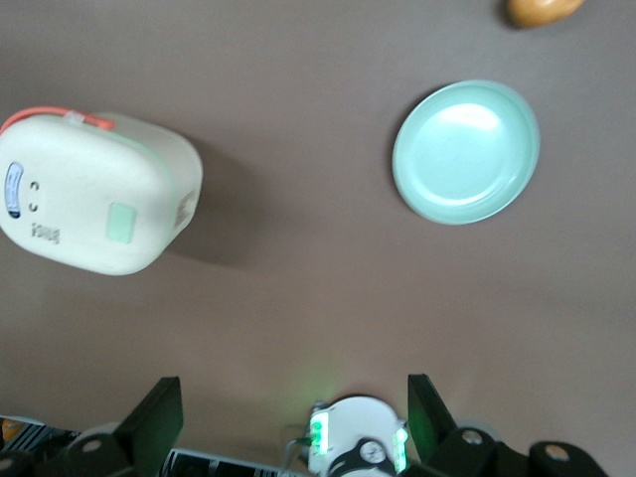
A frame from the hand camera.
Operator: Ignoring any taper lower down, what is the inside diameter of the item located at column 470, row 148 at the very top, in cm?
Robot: 18.7
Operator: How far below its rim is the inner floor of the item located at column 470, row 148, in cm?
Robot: 1.5
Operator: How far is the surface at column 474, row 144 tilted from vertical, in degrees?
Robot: 90
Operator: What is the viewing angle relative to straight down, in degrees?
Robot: 21
